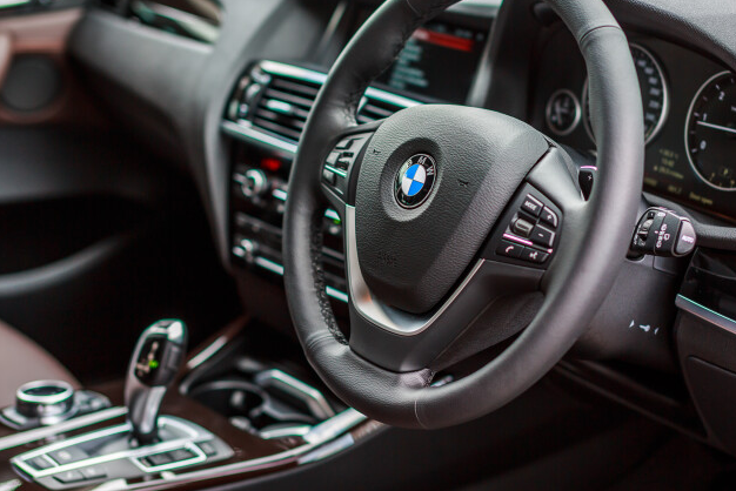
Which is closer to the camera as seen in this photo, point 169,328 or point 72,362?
point 169,328

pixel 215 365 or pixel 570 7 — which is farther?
pixel 215 365

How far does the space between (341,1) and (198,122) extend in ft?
1.14

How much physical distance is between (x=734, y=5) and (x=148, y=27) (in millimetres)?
1483

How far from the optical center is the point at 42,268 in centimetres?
247

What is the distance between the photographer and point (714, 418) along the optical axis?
133 centimetres

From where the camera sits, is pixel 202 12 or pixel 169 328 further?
pixel 202 12

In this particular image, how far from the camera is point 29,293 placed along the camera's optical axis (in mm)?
2393

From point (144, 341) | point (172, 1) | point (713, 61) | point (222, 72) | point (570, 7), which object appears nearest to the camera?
point (570, 7)

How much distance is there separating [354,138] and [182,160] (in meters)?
1.00

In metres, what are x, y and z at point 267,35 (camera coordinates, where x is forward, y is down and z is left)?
(1.98, -0.39, 0.18)

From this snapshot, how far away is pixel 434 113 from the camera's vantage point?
3.73 feet

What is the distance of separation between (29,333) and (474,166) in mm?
1608

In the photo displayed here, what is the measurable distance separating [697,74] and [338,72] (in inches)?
17.0

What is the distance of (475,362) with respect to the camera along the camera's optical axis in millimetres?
1519

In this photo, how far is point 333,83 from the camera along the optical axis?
4.23ft

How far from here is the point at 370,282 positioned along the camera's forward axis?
45.5 inches

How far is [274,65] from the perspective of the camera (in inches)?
74.9

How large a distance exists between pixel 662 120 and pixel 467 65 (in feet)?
1.19

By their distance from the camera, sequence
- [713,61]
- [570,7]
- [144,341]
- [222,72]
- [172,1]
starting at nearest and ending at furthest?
[570,7] < [713,61] < [144,341] < [222,72] < [172,1]

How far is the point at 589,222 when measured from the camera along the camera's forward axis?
964 millimetres

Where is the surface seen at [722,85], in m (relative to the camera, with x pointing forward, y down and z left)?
(1.25, -0.19, -0.41)

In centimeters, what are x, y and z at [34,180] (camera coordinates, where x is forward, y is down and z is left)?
(253, -15, 78)
